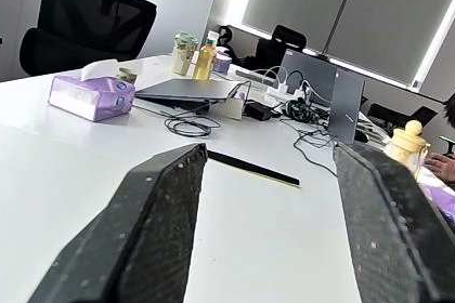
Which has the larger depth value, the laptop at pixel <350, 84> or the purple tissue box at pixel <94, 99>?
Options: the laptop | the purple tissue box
the laptop
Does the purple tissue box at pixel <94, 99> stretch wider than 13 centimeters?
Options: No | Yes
No
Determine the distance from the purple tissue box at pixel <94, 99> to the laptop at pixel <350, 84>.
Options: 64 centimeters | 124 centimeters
64 centimeters
